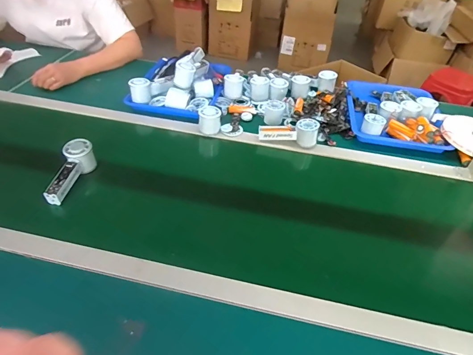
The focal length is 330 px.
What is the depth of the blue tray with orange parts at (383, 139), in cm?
96.7
